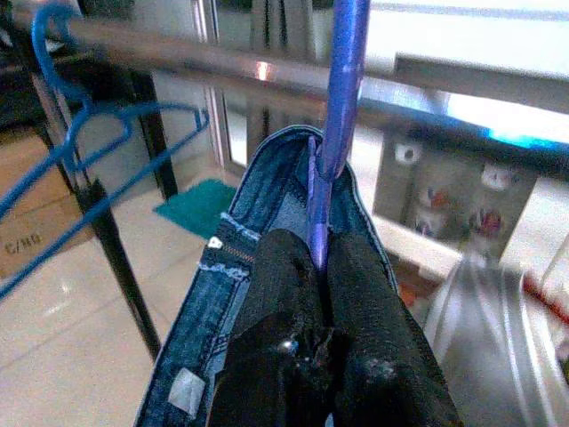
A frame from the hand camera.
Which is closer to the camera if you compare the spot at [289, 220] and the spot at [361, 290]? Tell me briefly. The spot at [361, 290].
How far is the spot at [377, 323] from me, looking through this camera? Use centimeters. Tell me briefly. I'd say 6.2 centimetres.
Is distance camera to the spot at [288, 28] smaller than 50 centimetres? nope
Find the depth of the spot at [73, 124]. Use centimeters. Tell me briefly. 23.9 centimetres, roughly.
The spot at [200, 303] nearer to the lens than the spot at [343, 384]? nope
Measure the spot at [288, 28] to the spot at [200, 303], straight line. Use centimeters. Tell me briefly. Close to 92.7 centimetres.
